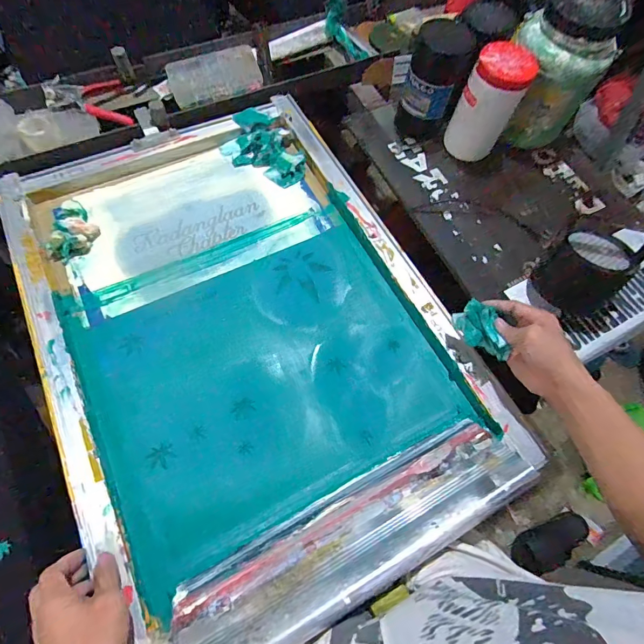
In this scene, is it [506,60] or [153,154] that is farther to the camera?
[153,154]

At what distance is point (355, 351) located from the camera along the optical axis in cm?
55.8

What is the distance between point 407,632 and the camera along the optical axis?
310mm

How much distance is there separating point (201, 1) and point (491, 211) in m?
0.694

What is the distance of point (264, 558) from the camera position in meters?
0.421

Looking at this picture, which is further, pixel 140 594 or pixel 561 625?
pixel 140 594

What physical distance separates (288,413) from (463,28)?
0.657 metres

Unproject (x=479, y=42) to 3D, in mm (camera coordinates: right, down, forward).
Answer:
(252, -448, 618)

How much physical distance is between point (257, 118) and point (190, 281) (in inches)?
13.77

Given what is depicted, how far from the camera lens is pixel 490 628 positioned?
27.2cm

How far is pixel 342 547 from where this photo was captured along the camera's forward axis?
0.405 metres

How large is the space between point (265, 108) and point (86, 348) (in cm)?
54.2

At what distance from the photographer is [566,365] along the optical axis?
1.407ft

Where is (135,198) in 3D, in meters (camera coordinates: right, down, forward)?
(-0.321, -0.213, 0.665)

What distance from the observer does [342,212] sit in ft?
2.146

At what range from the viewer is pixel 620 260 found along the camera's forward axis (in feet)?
1.854

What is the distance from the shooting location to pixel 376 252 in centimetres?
61.2

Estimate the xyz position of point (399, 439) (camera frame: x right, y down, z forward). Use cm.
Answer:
(10.3, 15.5, 50.9)

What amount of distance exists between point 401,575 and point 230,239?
0.520 metres

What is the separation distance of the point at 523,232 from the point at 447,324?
0.921ft

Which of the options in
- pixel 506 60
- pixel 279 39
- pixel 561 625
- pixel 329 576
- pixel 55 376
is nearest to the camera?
pixel 561 625

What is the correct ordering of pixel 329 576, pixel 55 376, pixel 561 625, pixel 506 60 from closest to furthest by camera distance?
pixel 561 625, pixel 329 576, pixel 55 376, pixel 506 60

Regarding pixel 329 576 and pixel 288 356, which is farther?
pixel 288 356
